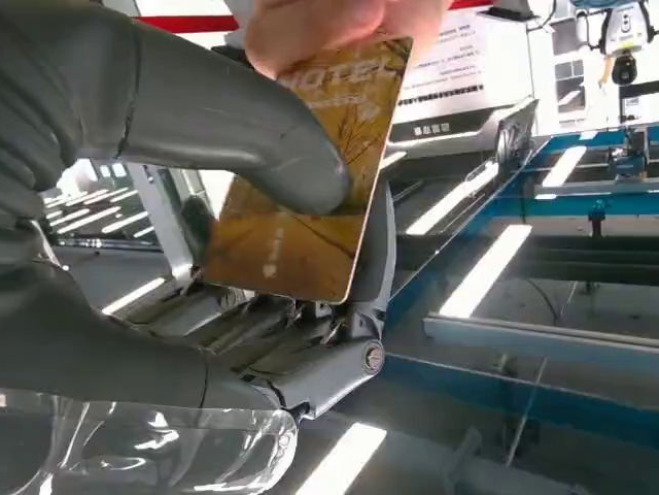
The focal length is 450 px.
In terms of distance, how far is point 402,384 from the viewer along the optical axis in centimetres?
246.3

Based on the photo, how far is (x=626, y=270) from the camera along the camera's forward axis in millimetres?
2895

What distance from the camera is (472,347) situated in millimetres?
2546

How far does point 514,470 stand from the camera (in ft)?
6.30

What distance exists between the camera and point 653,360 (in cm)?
197.7

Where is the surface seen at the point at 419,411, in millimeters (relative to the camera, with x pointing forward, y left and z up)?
(2343, -482, -876)

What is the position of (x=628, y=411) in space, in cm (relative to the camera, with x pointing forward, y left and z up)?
(178.2, -124.4, -68.4)

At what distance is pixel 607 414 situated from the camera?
6.041 feet

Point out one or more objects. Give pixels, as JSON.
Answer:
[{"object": "card", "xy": [309, 222]}]

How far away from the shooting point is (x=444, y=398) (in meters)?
2.34

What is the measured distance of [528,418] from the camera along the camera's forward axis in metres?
2.08
